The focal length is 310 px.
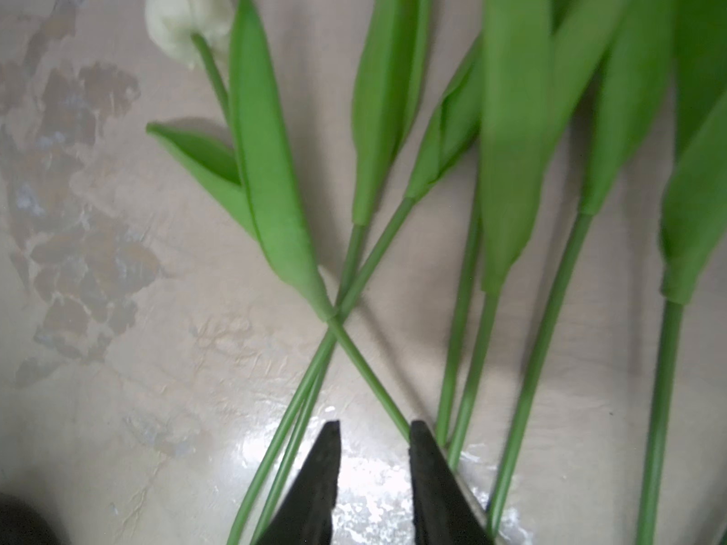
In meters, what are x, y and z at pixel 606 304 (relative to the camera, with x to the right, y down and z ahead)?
(0.094, 0.011, 0.115)

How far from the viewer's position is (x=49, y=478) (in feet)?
0.594

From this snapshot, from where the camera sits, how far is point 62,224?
6.75 inches

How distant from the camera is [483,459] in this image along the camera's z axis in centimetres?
12.8

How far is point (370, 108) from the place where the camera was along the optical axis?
0.114 metres

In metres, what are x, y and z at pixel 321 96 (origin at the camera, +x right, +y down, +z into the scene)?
(-0.018, -0.073, 0.136)

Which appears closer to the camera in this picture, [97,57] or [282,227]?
[282,227]

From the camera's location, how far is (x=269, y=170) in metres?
0.119

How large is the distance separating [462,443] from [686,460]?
0.083 metres

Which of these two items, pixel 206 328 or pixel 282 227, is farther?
pixel 206 328

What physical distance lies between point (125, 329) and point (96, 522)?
10.3 centimetres

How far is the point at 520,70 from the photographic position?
0.086 m

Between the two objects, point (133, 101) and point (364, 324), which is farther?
point (133, 101)

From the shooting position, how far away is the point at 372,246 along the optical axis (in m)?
0.135

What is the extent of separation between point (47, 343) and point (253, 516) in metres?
0.144

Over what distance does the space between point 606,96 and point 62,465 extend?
0.302 metres

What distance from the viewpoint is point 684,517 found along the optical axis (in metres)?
0.113
